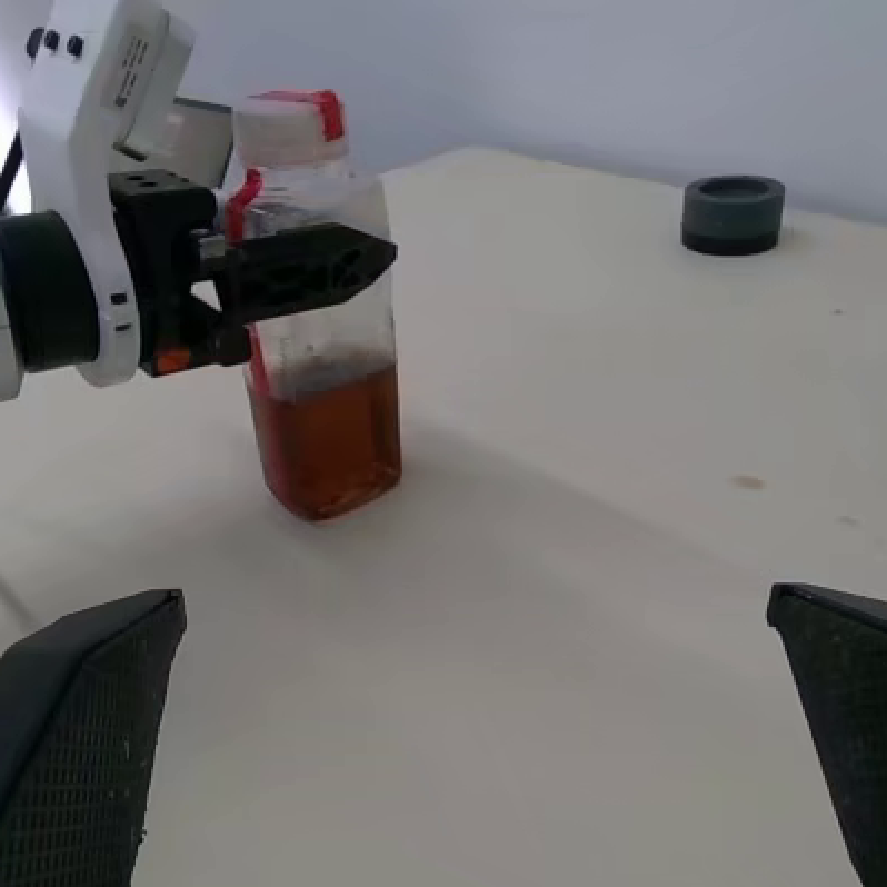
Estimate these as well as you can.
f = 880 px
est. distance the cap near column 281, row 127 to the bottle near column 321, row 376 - 8.9 cm.
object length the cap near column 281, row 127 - 3.9 cm.
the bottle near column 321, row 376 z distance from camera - 34.0 cm.
